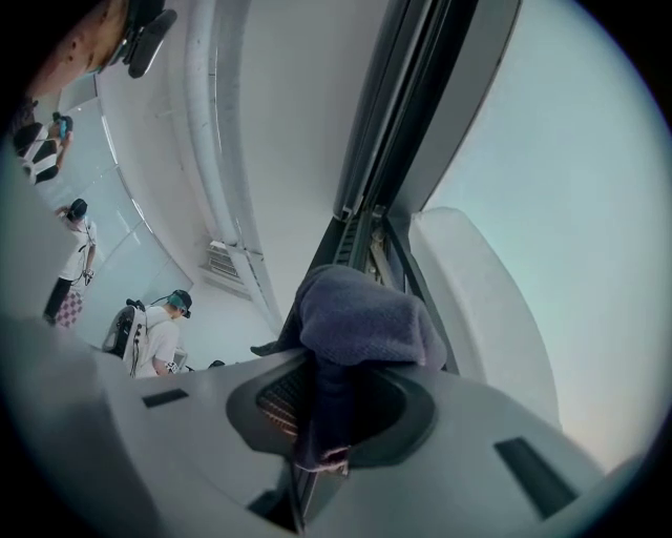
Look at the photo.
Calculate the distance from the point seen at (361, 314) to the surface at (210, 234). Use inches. Approx. 157.5 in
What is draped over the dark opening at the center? A dark bluish-purple cloth
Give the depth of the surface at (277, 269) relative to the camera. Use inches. Approx. 25.3 in
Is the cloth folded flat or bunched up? The cloth is bunched up and hanging down.
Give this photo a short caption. Gripper camera view of a dark cloth, with people wearing headgear behind
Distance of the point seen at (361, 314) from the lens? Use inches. Approx. 3.2 in
